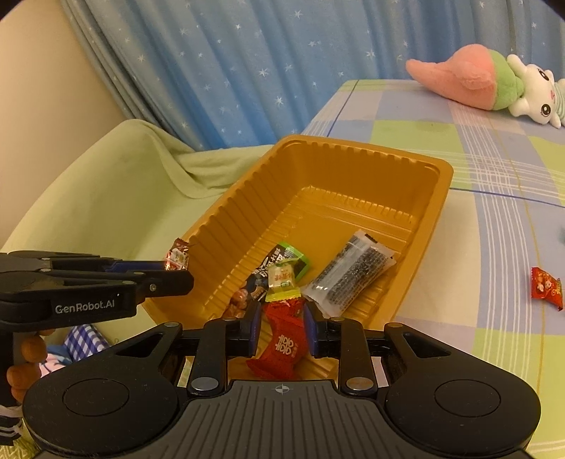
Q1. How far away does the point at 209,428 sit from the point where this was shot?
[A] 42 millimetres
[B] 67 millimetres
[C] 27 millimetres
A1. [A]

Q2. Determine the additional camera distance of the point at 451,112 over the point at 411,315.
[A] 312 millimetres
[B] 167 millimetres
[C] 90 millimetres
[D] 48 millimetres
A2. [B]

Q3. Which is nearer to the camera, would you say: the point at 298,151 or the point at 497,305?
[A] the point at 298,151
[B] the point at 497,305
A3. [B]

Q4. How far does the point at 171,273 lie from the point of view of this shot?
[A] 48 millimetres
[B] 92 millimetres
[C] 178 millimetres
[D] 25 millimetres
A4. [C]

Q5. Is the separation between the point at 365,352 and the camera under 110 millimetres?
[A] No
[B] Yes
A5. [B]

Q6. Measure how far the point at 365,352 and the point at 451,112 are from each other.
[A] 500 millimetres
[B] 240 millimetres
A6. [A]

